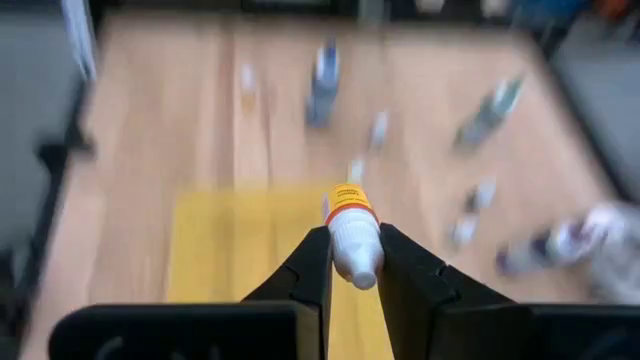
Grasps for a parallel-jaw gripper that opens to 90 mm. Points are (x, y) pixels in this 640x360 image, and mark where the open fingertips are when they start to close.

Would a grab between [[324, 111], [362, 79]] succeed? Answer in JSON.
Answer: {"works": false, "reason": "slips"}

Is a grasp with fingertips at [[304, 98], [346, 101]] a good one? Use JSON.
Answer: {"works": false, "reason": "slips"}

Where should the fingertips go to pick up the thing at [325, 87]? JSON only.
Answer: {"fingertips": [[301, 79], [341, 80]]}

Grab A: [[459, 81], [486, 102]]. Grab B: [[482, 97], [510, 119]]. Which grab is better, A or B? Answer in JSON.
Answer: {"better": "B", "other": "finger_hits_object"}

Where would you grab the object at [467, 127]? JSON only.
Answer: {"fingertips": [[475, 98], [510, 117]]}

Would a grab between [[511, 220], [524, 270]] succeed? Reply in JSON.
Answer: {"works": false, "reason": "misses"}

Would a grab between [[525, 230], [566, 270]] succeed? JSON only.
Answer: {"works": true}

